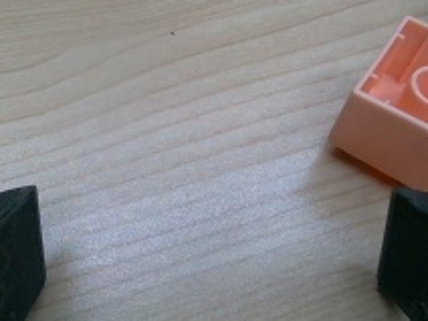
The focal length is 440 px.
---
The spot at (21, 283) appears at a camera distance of 7 centimetres.
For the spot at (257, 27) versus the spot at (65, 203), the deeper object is the spot at (257, 27).
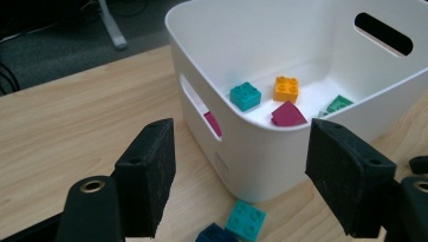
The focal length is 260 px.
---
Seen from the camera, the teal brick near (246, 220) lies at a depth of 25 centimetres.
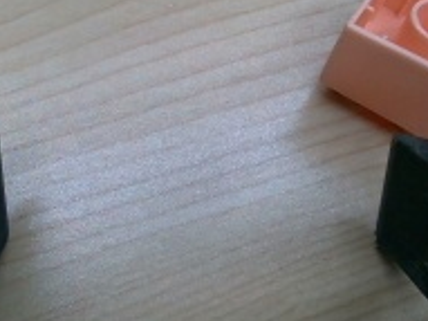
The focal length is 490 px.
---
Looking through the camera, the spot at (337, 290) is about 10 centimetres away.
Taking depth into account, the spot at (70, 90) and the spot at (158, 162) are 3 centimetres apart.
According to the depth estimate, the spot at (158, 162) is 11 centimetres from the camera.
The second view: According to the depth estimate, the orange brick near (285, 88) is 36 centimetres from the camera.
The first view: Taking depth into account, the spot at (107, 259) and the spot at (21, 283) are 3 centimetres apart.
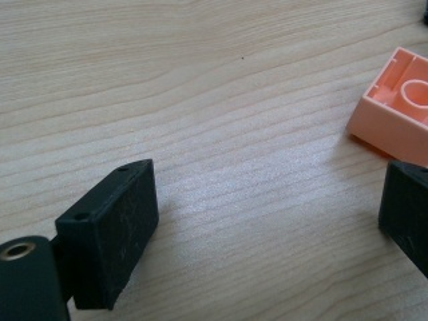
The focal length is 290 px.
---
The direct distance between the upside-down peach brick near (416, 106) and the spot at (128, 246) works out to 10 centimetres.
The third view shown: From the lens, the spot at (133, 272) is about 10 centimetres away.
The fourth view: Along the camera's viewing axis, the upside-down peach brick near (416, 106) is 9 centimetres out.
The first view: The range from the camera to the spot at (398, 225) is 9 centimetres.
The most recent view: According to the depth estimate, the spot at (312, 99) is 12 centimetres from the camera.
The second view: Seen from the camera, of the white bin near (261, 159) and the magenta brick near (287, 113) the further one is the magenta brick.
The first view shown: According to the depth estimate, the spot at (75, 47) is 14 centimetres from the camera.
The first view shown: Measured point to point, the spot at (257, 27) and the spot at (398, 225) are 8 centimetres apart.
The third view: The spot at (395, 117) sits 12 centimetres from the camera.
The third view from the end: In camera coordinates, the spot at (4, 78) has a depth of 135 centimetres.
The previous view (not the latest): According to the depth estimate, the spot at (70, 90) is 12 centimetres from the camera.
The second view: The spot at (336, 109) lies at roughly 35 centimetres from the camera.
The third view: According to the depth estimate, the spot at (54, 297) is 9 centimetres from the camera.
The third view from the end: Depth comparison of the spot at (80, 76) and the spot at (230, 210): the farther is the spot at (80, 76).
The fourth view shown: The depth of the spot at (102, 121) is 13 centimetres.
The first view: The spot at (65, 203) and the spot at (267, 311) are 6 centimetres apart.
